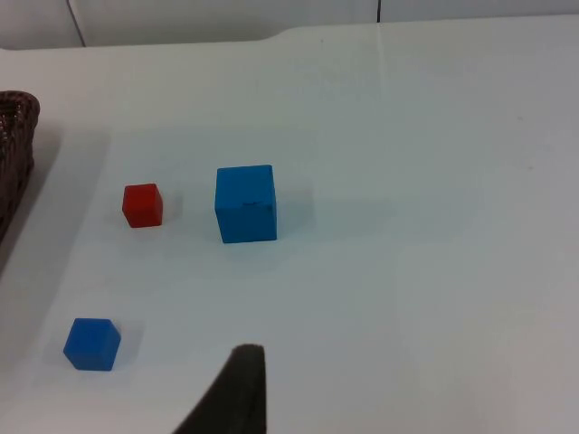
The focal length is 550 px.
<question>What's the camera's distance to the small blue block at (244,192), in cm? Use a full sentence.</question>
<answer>The camera is separated from the small blue block at (244,192) by 47.2 cm.</answer>
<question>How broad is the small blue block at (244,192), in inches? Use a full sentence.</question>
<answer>The estimated width of the small blue block at (244,192) is 2.0 in.</answer>
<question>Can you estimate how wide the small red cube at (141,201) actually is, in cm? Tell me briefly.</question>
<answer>The small red cube at (141,201) is roughly 3.6 cm across.</answer>
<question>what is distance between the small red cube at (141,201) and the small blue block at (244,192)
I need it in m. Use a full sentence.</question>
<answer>In the real scene, the small red cube at (141,201) and the small blue block at (244,192) are separated by 0.101 m, point to point.</answer>
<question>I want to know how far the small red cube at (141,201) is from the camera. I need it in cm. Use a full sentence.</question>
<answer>Relative to the camera, the small red cube at (141,201) sits at a depth of 50.4 cm.</answer>
